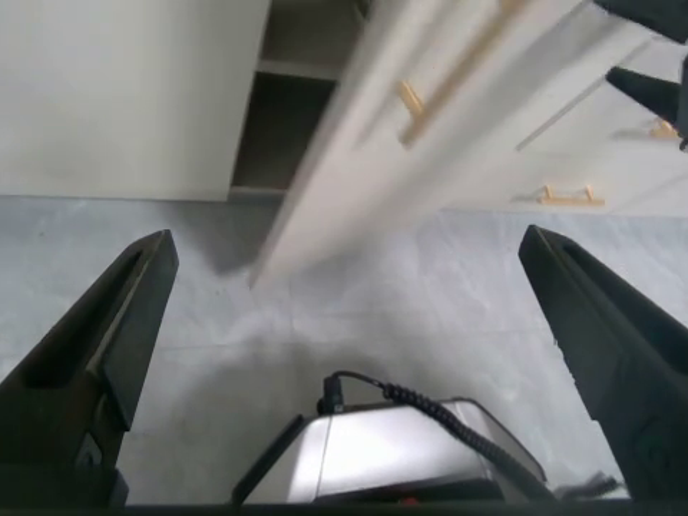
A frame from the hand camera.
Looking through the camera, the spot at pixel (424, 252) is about 94.5 cm away.
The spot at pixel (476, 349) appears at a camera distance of 91.4 cm.
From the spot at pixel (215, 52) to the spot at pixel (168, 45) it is 4.3 cm.
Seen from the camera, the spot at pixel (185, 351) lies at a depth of 73.4 cm.
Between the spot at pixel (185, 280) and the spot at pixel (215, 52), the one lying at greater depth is the spot at pixel (185, 280).
